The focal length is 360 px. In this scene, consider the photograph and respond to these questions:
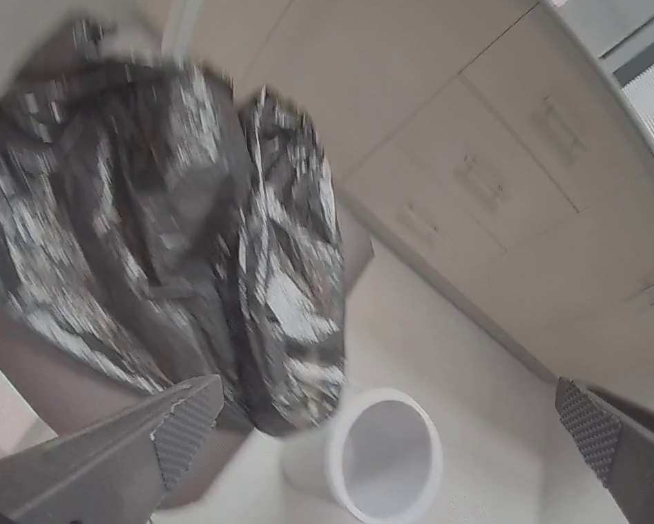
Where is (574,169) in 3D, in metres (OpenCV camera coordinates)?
(0.548, -0.195, 0.659)

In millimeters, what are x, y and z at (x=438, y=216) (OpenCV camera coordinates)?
(295, -120, 914)

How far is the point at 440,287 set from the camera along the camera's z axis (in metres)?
1.189

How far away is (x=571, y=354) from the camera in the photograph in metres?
1.087

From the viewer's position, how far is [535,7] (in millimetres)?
476

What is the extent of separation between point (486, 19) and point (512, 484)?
1.361 m

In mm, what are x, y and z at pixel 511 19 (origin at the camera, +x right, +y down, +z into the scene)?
(335, -448, 513)

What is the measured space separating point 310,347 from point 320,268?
0.273 ft

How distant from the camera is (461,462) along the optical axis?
959mm

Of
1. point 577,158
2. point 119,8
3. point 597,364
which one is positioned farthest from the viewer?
point 597,364

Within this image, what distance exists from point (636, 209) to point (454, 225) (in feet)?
1.543

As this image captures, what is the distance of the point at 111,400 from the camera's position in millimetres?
238

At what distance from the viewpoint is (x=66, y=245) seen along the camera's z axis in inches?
9.96

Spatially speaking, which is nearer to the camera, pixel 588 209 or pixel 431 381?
pixel 588 209

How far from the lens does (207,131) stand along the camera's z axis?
258 millimetres

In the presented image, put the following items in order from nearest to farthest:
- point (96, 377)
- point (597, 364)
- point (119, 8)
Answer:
point (96, 377)
point (119, 8)
point (597, 364)

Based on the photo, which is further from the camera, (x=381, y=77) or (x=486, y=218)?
(x=486, y=218)

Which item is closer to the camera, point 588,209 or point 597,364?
point 588,209

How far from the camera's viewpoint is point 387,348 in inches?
39.28

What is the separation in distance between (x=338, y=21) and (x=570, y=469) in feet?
5.204

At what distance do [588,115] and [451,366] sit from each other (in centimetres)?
83.9

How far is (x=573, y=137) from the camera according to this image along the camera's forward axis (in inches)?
24.10

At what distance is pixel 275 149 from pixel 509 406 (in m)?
1.245
